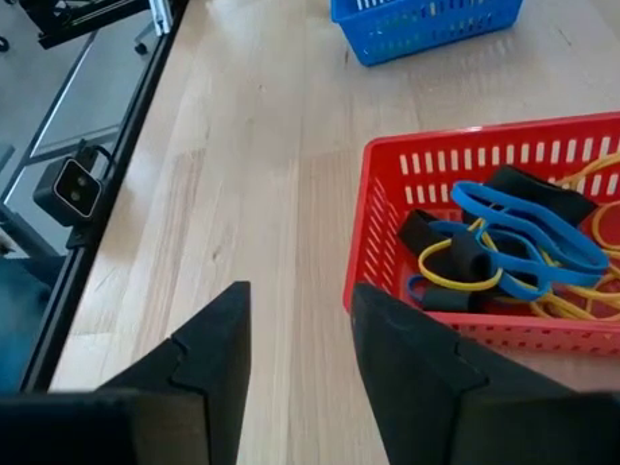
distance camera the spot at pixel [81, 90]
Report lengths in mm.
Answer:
2534
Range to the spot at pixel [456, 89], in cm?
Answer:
35.1
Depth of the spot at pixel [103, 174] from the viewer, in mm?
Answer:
413
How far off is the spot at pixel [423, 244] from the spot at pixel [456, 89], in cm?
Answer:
16.8
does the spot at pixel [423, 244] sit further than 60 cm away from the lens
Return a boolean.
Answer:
false
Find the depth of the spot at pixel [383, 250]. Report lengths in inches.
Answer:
9.9
